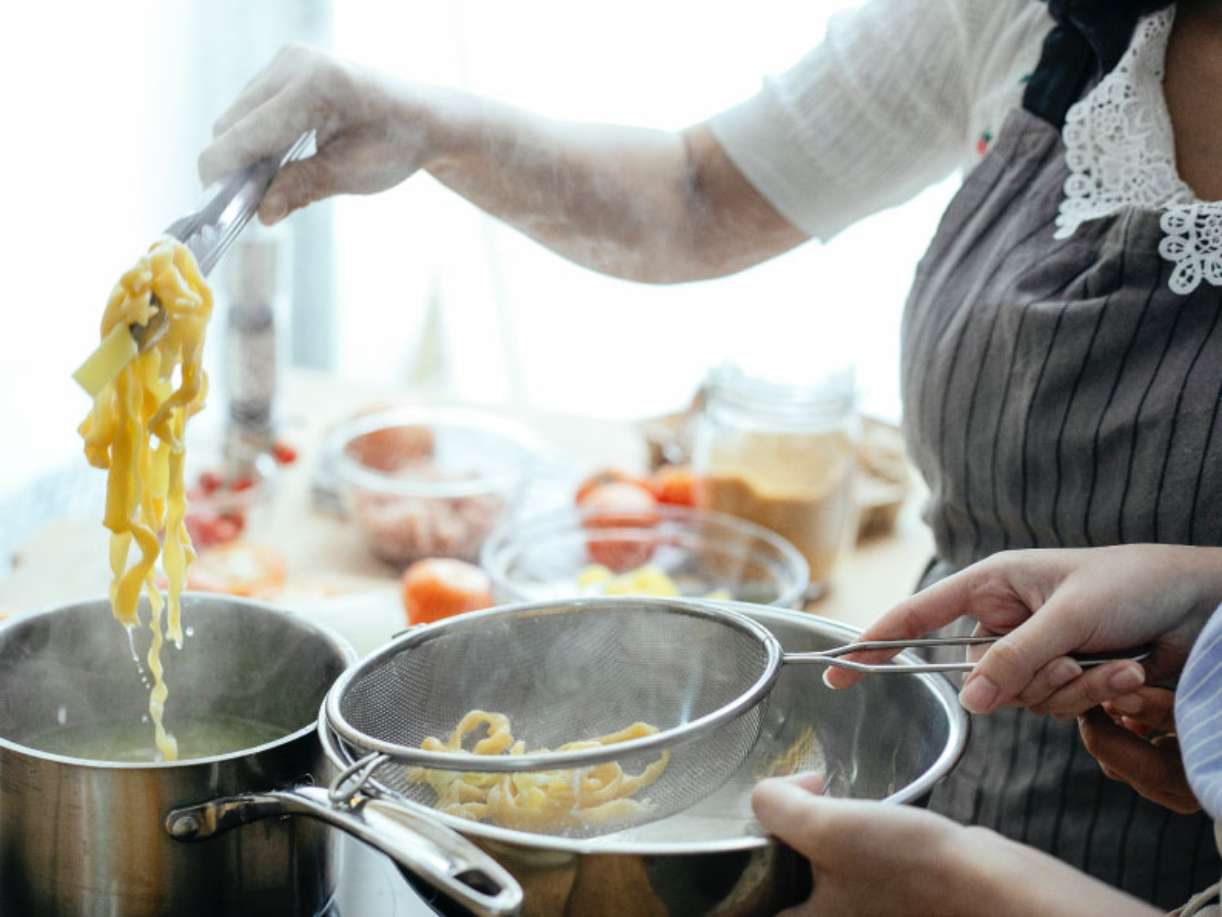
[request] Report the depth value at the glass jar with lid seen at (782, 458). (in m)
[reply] It's roughly 1.286 m from the lens.
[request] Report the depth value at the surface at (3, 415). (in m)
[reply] It's roughly 1.809 m from the lens.
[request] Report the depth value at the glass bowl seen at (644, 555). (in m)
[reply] It's roughly 1.292 m from the lens.
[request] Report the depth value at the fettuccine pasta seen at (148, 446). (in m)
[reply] It's roughly 0.890 m from the lens.
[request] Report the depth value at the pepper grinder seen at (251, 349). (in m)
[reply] It's roughly 1.367 m from the lens.
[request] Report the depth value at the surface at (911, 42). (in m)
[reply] It's roughly 1.036 m from the lens.
